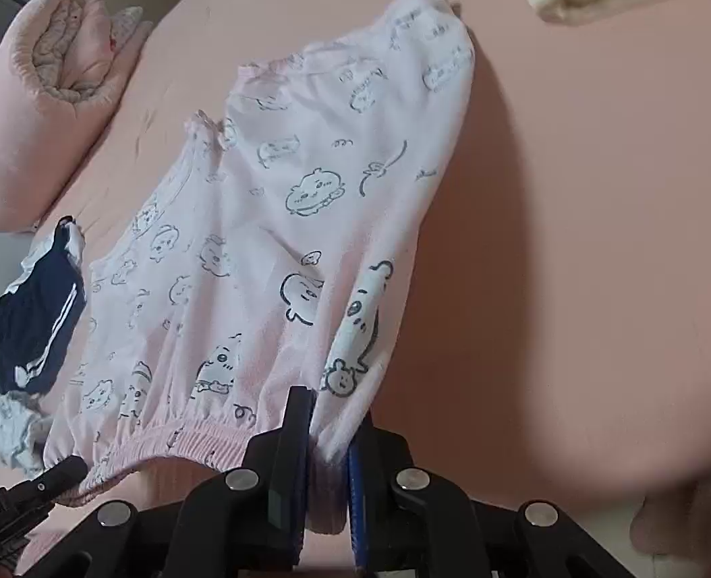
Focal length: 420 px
> Less than 0.2 metres between the lens and the surface at x=508, y=489? Return JSON.
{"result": true}
> Is the surface at x=507, y=237 or is the rolled pink quilt at x=40, y=92 the farther one from the camera? Return JSON.
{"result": "rolled pink quilt at x=40, y=92"}
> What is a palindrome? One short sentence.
A palindrome is a word or phrase that reads the same forwards and backwards.
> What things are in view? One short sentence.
There is a pale pink garment with cartoon prints, a rolled pink quilt, some dark and light cloth items, a peach-coloured sheet and black gripper parts.
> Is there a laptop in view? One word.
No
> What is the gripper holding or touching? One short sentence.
The gripper is holding part of a pale pink garment with cartoon prints.
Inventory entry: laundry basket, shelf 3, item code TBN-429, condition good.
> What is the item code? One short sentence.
The item code is TBN-429.
